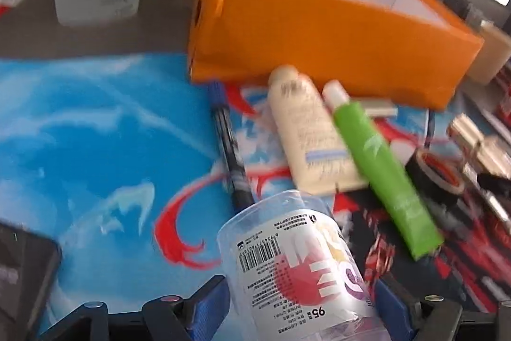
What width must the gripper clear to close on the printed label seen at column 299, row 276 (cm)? 4.3 centimeters.
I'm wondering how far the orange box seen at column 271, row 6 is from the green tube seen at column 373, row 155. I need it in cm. 14.3 centimeters.
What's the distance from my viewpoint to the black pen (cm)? 24.0 centimeters.
